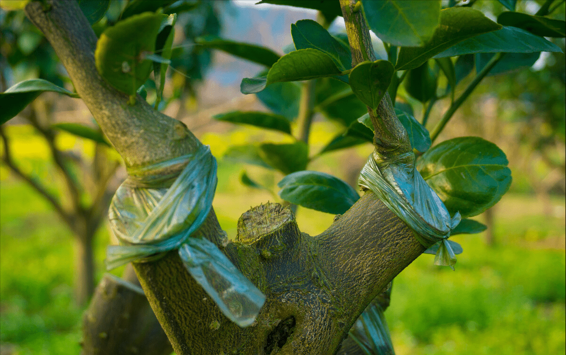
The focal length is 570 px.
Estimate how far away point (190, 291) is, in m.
0.390
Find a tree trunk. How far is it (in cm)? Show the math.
Pixel: (84, 269)
Endpoints: (84, 235), (84, 304)
Size in pixels = 304 − 235 = 69 px
Physical size ≈ 24.4 cm
Distance = focal length × physical size ÷ size in pixels = 570 × 24.4 ÷ 69 = 201.6 cm
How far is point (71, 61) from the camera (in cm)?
37.0
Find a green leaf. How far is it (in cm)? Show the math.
Pixel: (503, 43)
Endpoints: (436, 56), (558, 46)
Size in pixels = √((558 − 436)² + (56 − 46)²) = 122 px
Physical size ≈ 9.4 cm
Distance = focal length × physical size ÷ size in pixels = 570 × 9.4 ÷ 122 = 43.9 cm
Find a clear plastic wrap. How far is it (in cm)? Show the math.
Pixel: (176, 225)
Endpoints: (132, 171), (252, 321)
Size in pixels = √((252 − 132)² + (321 − 171)²) = 192 px
Physical size ≈ 12.7 cm
Distance = focal length × physical size ÷ size in pixels = 570 × 12.7 ÷ 192 = 37.7 cm
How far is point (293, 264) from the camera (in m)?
0.444
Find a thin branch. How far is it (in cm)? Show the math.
Pixel: (61, 164)
Endpoints: (32, 116), (83, 212)
Size in pixels = √((83 − 32)² + (212 − 116)²) = 109 px
Physical size ≈ 33.4 cm
Distance = focal length × physical size ÷ size in pixels = 570 × 33.4 ÷ 109 = 174.7 cm
